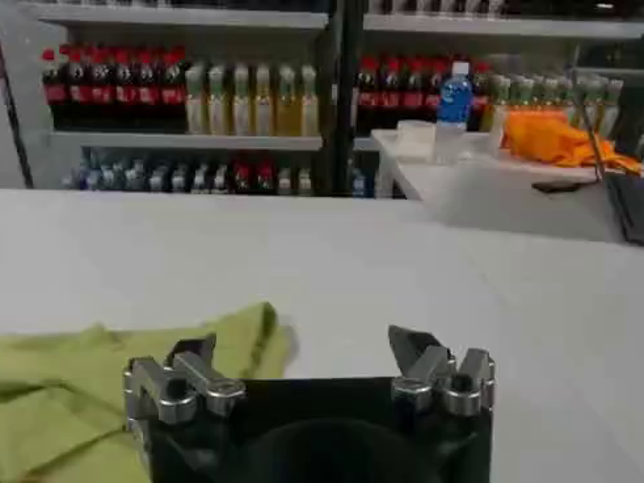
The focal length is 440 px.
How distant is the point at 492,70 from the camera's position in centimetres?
146.3

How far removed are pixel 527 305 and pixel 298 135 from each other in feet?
3.50

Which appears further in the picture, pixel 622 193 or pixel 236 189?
pixel 236 189

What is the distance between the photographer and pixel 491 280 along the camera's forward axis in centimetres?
51.6

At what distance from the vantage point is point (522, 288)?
502mm

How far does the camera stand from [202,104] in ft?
4.41

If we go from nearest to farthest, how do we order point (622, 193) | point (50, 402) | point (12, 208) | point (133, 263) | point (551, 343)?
point (50, 402) → point (551, 343) → point (133, 263) → point (12, 208) → point (622, 193)

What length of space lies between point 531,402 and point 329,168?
3.541 ft

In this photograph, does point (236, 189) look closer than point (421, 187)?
No

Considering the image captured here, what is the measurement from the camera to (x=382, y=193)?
51.37 inches

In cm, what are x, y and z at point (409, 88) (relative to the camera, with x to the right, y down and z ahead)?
(27.4, -48.1, 139.4)

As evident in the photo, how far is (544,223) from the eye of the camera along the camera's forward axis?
68.7 cm

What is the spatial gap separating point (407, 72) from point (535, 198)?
0.76 m

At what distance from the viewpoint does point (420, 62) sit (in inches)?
55.29

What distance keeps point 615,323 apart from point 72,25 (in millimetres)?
1773

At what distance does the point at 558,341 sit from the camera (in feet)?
1.36

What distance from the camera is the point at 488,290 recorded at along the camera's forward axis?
0.49 metres

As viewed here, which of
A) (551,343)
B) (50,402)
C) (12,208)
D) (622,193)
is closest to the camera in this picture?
(50,402)

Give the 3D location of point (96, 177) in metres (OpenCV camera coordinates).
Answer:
(-0.769, -0.217, 1.431)

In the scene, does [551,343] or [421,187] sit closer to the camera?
[551,343]

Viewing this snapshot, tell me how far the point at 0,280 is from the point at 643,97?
1.70 metres

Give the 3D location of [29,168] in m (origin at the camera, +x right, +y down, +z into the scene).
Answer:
(-0.907, -0.226, 1.285)

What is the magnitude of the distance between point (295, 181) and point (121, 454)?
130.0cm
